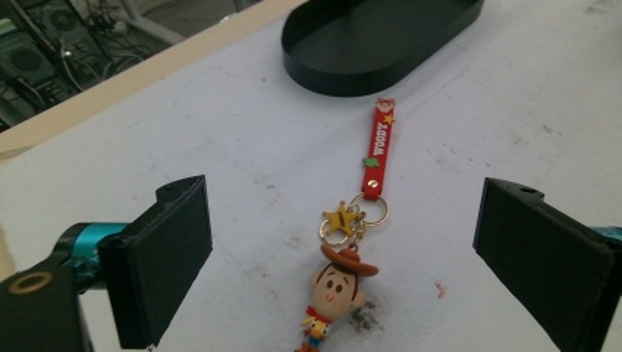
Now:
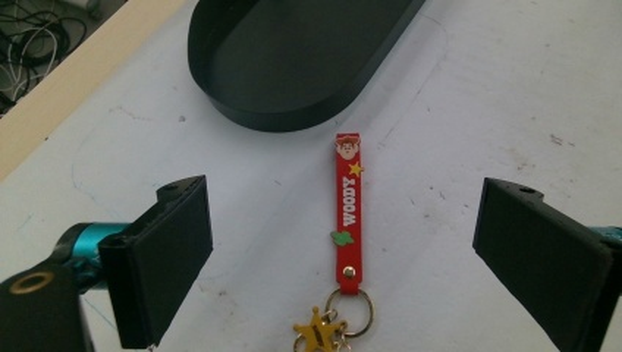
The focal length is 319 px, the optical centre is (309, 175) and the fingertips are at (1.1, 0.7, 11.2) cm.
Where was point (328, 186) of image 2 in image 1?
[365, 131]
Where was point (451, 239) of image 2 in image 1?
[456, 179]
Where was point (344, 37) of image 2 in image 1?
[392, 48]
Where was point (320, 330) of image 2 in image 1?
[344, 216]
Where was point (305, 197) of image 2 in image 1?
[347, 137]
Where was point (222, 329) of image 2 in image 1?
[265, 209]
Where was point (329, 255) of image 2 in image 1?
[358, 174]
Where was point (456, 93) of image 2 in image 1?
[472, 91]
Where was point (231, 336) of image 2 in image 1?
[272, 214]
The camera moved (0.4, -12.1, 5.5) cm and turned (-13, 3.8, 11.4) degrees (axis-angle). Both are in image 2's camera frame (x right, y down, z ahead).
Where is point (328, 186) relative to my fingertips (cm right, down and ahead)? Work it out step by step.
Same point in image 1: (365, 131)
Lens distortion: small
Corrected for the turn = (365, 131) rotated by (13, -3.8, -11.4) degrees = (329, 46)
Parallax in y = 46 - 186 = -140 px
Pixels from centre = 46 - 175 = -129 px
Depth = (focal length * move down - pixels from centre * move ahead) / parallax = (319 * (-12.1) - (-129) * 5.5) / (-140) = (-3859.9 - (-709.5)) / (-140) = -3150.4 / (-140) = 22.5 cm
Right of the camera = (x - centre x) * depth / focal length = (328 - 309) * 22.5 / 319 = 1.3 cm
Down from the camera = (y - centre y) * depth / focal length = (186 - 175) * 22.5 / 319 = 0.8 cm
Offset = (right, down, depth) - fingertips = (1.3, 0.8, 22.5) - (1.1, 0.7, 11.2) = (0.2, 0.1, 11.3) cm
Between the fingers? no
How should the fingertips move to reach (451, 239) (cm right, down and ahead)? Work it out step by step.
Same point in image 1: (456, 179)
Lens distortion: small
Corrected for the turn = (456, 179) rotated by (13, -3.8, -11.4) degrees = (426, 79)
Parallax in y = 79 - 239 = -160 px
Pixels from centre = 79 - 175 = -96 px
Depth = (focal length * move down - pixels from centre * move ahead) / parallax = (319 * (-12.1) - (-96) * 5.5) / (-160) = (-3859.9 - (-528)) / (-160) = -3331.9 / (-160) = 20.8 cm
Right of the camera = (x - centre x) * depth / focal length = (451 - 309) * 20.8 / 319 = 9.3 cm
Down from the camera = (y - centre y) * depth / focal length = (239 - 175) * 20.8 / 319 = 4.2 cm
Offset = (right, down, depth) - fingertips = (9.3, 4.2, 20.8) - (1.1, 0.7, 11.2) = (8.2, 3.5, 9.6) cm
Between the fingers? no
